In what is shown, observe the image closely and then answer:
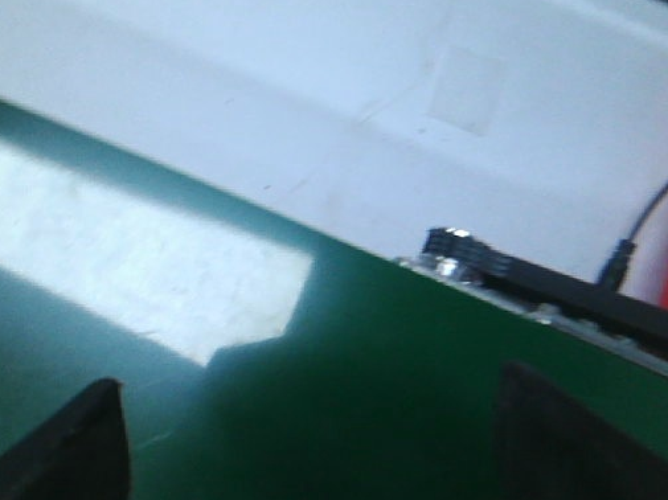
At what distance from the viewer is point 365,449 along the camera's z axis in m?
0.21

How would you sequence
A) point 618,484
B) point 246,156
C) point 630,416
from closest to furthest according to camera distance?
point 618,484 < point 630,416 < point 246,156

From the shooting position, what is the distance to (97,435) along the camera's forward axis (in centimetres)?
9.9

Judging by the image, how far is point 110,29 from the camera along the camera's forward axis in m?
0.30

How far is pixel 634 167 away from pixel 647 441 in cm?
14.2

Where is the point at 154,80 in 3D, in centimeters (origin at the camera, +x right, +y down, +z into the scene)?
(-8.3, -7.9, 29.8)

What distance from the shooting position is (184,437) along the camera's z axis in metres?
0.20

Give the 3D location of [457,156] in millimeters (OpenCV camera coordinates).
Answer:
(57, -43, 305)

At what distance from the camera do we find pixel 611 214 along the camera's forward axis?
1.002ft

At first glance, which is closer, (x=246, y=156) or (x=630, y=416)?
(x=630, y=416)

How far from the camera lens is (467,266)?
243 millimetres

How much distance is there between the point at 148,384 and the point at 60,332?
0.03 metres

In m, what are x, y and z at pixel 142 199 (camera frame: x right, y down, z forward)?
(-0.064, -0.017, 0.216)

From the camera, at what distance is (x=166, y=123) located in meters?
0.29

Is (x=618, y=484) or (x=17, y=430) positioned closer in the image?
(x=618, y=484)

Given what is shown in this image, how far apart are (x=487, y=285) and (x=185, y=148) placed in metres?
0.14

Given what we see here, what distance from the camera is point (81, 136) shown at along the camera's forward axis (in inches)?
8.57

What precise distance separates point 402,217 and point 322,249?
0.09m

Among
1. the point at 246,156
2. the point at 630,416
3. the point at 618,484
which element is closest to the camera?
the point at 618,484

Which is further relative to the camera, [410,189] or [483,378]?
[410,189]

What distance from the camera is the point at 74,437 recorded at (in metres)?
0.09

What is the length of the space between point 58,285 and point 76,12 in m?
0.16
